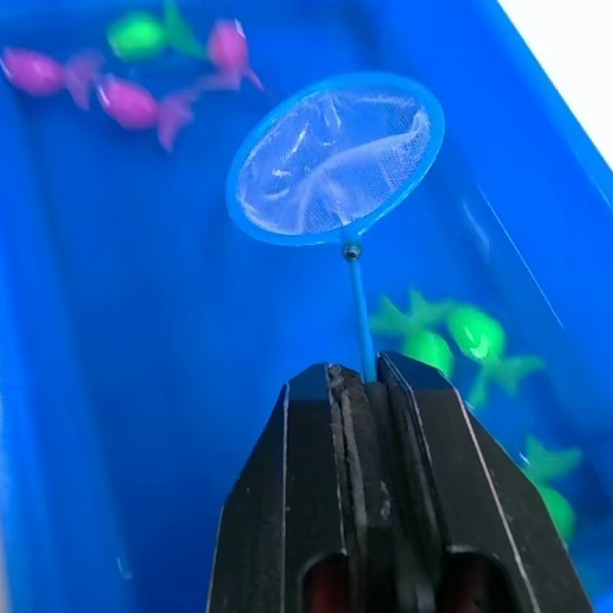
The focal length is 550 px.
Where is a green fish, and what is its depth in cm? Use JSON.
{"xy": [481, 337], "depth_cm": 19.0}
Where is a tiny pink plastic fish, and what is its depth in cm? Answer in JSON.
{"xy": [227, 42], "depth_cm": 21.9}
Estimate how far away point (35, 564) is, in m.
0.099
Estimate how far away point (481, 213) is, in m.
0.213
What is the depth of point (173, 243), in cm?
19.3
